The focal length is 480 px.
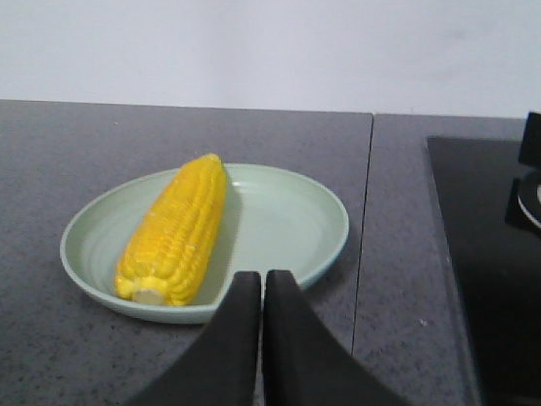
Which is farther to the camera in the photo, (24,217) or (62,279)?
(24,217)

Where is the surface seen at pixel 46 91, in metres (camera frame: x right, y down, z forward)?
(-0.341, -0.171, 0.737)

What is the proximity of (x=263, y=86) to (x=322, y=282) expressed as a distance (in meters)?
0.405

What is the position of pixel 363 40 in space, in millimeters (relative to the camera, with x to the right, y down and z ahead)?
(116, -202, 599)

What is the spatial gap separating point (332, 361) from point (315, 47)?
584mm

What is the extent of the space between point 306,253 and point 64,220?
204 mm

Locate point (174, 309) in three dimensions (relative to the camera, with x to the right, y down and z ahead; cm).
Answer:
(-5.0, 5.6, 25.7)

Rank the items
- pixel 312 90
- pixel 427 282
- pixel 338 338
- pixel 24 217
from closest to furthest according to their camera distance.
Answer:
pixel 338 338 → pixel 427 282 → pixel 24 217 → pixel 312 90

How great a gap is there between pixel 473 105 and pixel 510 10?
0.371 ft

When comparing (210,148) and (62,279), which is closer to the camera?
(62,279)

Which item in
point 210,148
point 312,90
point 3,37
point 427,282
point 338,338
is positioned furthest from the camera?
point 3,37

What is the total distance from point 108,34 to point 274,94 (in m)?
0.251

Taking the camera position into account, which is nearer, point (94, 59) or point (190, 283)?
point (190, 283)

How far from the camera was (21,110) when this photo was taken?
697 mm

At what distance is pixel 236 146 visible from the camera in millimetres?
542

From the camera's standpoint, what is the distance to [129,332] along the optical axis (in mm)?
275

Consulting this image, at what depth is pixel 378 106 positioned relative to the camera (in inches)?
24.82

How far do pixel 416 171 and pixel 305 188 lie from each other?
13.7 centimetres

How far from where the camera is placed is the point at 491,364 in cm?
24.6

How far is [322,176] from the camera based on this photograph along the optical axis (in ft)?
1.514

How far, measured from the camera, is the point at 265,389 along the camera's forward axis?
111 mm

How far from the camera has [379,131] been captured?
572 millimetres

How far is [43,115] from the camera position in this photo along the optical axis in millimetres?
665
